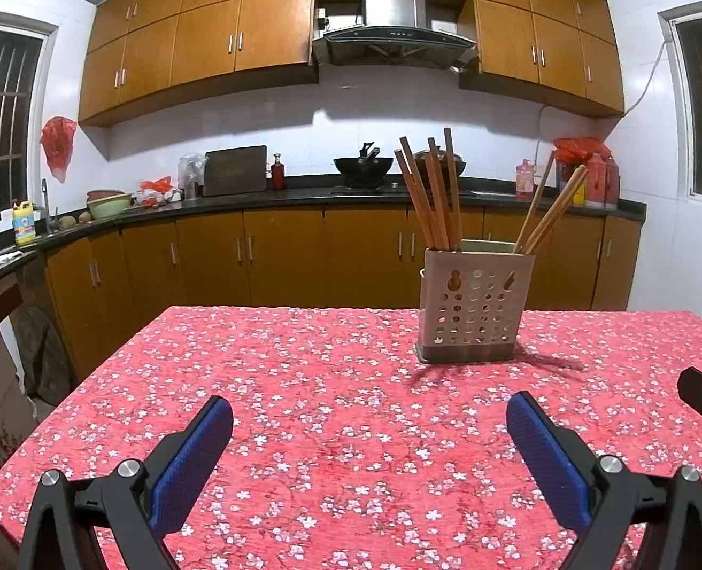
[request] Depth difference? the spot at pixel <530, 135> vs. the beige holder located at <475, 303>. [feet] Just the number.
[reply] 4.9
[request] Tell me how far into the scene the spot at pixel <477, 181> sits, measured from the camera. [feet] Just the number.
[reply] 6.4
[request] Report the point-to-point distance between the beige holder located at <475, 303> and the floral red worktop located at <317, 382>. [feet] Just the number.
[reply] 0.7
